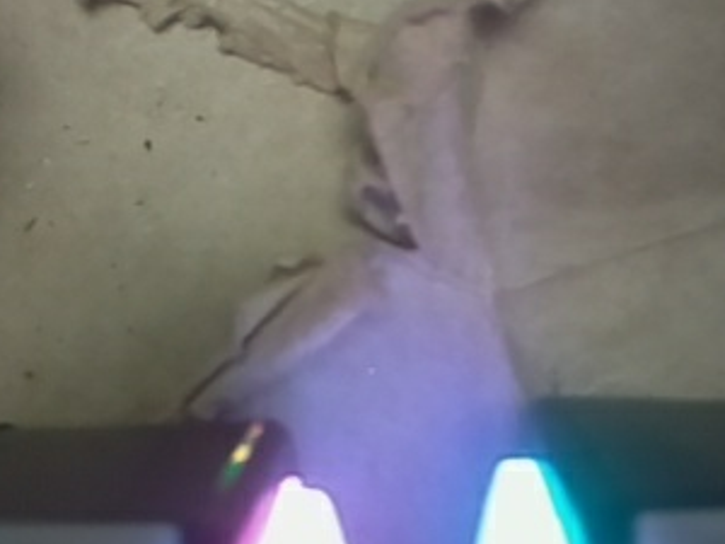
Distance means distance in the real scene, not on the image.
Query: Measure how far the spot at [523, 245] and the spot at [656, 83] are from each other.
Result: About 0.016 meters.
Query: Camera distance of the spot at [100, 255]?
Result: About 0.063 meters.
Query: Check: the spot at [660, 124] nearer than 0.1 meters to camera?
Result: Yes.
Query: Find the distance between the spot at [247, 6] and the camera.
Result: About 0.060 meters.
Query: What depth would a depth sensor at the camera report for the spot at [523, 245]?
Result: About 0.063 meters.
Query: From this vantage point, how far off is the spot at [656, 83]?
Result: About 0.060 meters.
